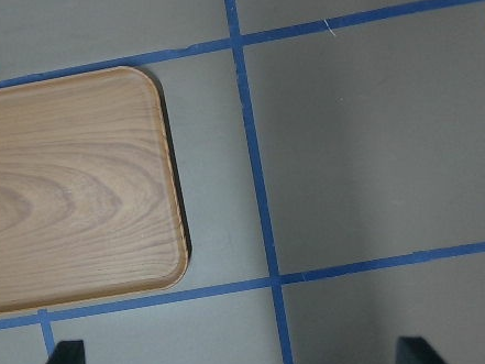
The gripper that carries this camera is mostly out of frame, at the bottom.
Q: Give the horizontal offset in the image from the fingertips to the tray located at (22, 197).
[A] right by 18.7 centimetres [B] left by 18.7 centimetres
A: B
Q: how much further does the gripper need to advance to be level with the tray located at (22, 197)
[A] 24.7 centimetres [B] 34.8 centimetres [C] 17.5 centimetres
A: B
